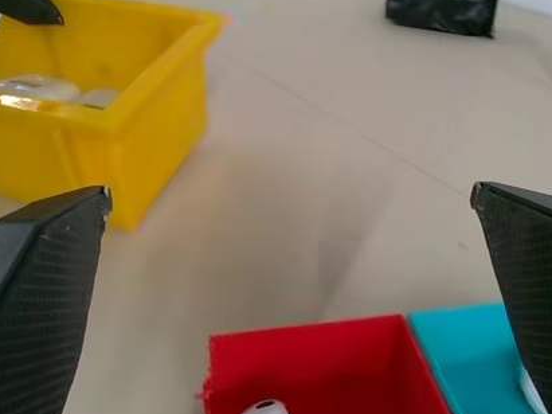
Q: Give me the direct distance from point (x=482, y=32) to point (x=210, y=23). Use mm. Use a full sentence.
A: The direct distance between point (x=482, y=32) and point (x=210, y=23) works out to 373 mm.
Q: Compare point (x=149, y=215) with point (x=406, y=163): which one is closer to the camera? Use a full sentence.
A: Between point (x=406, y=163) and point (x=149, y=215), the nearer to the camera turns out to be point (x=149, y=215).
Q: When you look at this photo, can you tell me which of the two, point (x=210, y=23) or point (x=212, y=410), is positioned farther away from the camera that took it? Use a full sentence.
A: Looking at point (x=210, y=23) and point (x=212, y=410), the one further back is point (x=210, y=23).
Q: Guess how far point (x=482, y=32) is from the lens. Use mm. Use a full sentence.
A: From the viewpoint of this photo, point (x=482, y=32) is 566 mm away.
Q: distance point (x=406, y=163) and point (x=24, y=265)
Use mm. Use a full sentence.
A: distance from point (x=406, y=163) to point (x=24, y=265) is roughly 312 mm
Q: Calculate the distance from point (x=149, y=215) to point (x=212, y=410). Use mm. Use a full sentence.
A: The segment joining point (x=149, y=215) and point (x=212, y=410) has a length of 129 mm.
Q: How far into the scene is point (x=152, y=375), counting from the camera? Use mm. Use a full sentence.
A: From the lens, point (x=152, y=375) is about 214 mm away.
